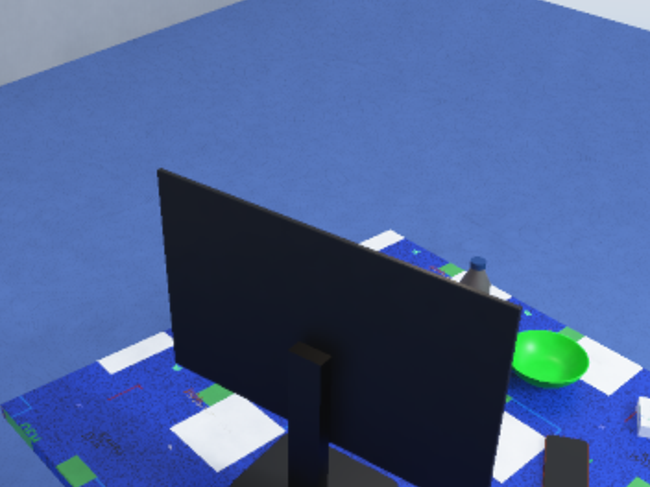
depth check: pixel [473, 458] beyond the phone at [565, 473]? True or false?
false
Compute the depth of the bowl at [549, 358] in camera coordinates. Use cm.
156.2 centimeters
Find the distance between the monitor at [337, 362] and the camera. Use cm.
112.5 centimeters
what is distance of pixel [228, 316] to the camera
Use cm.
122.4 centimeters
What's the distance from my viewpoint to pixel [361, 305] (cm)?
105.3 centimeters
